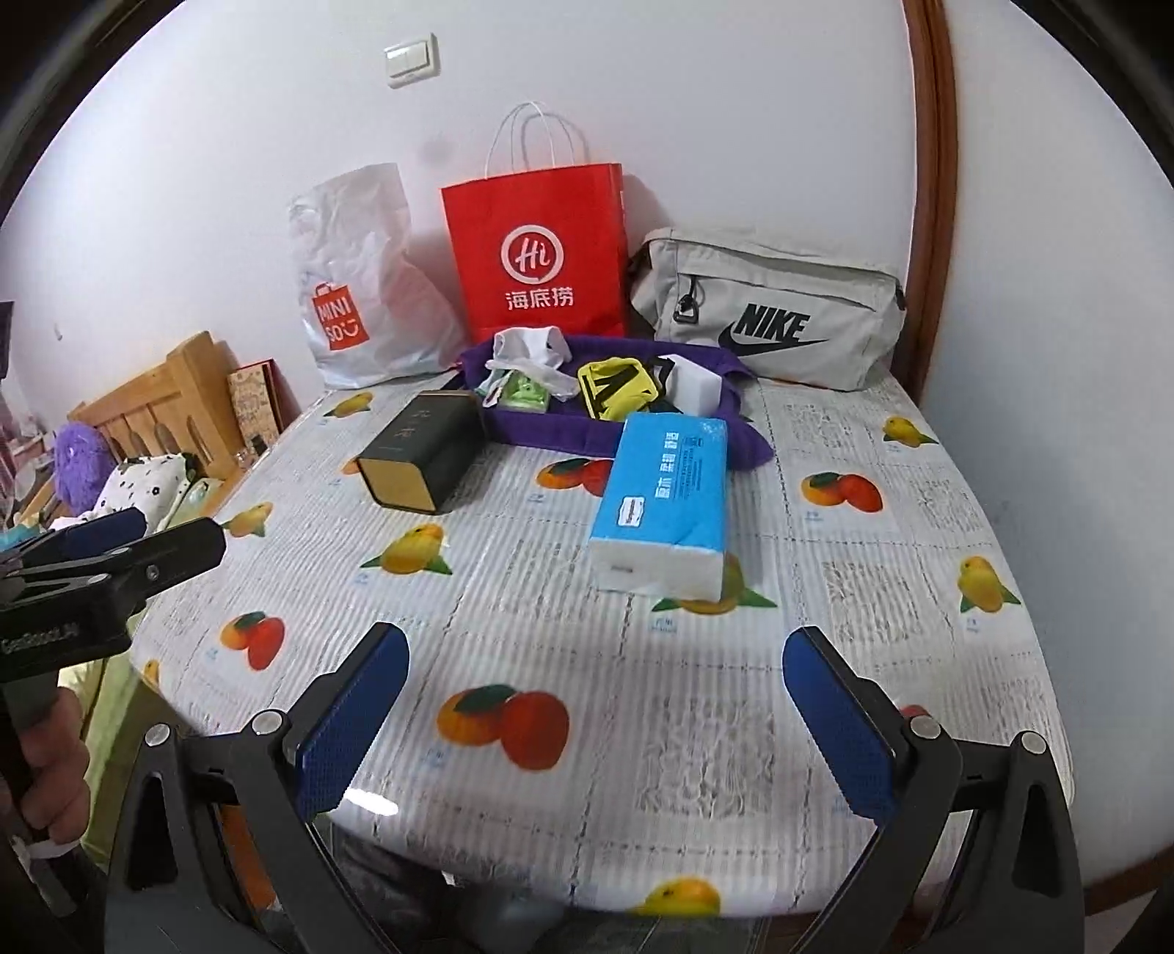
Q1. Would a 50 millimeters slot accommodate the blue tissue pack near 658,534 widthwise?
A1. No.

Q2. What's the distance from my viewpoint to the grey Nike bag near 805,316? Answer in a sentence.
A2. The camera sees the grey Nike bag near 805,316 at a depth of 488 millimeters.

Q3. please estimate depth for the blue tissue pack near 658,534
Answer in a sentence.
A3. The distance from the camera to the blue tissue pack near 658,534 comes out to 286 millimeters.

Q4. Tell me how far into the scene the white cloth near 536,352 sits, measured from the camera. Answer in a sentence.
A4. From the viewpoint of this photo, the white cloth near 536,352 is 568 millimeters away.

